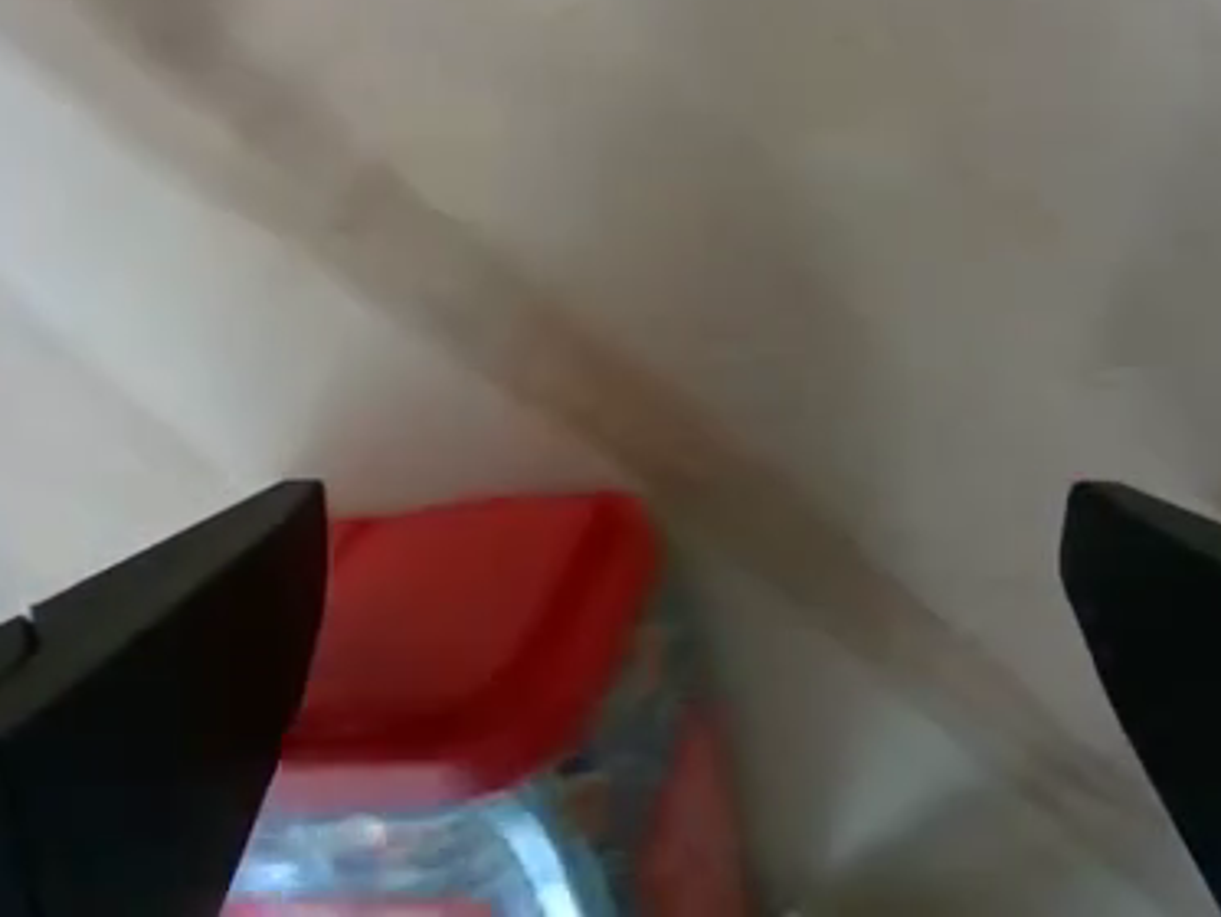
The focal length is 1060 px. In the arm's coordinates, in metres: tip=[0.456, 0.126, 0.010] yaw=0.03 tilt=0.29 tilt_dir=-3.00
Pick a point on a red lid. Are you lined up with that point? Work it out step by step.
Red lid: at (482, 591)
Where the gripper would land: (739, 432)
Gap right in the image ≈ -0.024 m
Gap up in the image ≈ -0.012 m
Image right, in the arm's axes = (cos(yaw), sin(yaw)) = (cos(0.03), sin(0.03)) = (1.000, 0.030)
Image up, in the arm's axes = (-sin(yaw), cos(yaw)) = (-0.030, 1.000)
Move = gap right * image right + gap up * image up = -0.024 * (1.000, 0.030) + (-0.012) * (-0.030, 1.000) = (-0.024, -0.013) m
New position = tip + move = (0.456, 0.126) + (-0.024, -0.013) = (0.432, 0.113) m
Length of the move = sqrt((-0.024)^2 + (-0.013)^2) = 0.027 m
Lined up (within 0.02 m)? 0.027 >= 0.02, so no
